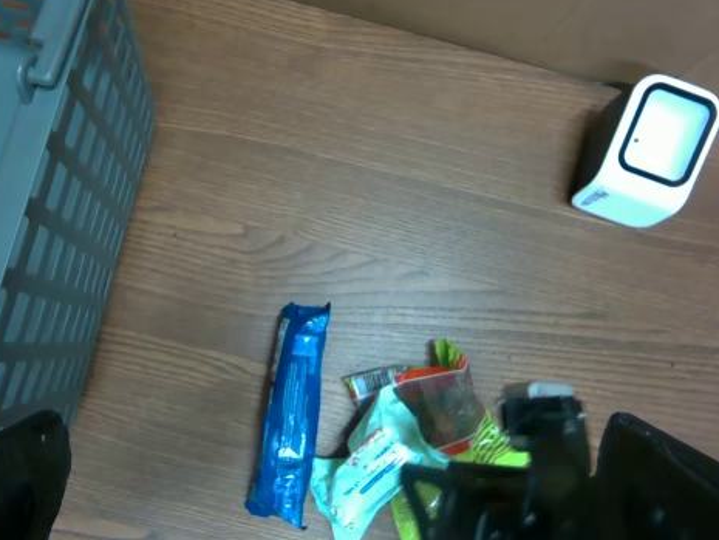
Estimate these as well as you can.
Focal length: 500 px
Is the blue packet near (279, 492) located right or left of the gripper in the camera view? left
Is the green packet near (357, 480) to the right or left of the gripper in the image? right
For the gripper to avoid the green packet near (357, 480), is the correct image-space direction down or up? up
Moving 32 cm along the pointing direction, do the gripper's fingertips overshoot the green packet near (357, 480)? yes
